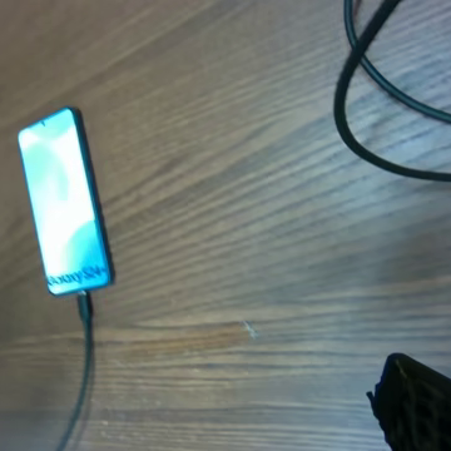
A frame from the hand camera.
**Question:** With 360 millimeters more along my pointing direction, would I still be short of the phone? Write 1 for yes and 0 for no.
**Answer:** 0

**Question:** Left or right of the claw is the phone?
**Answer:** The phone? left.

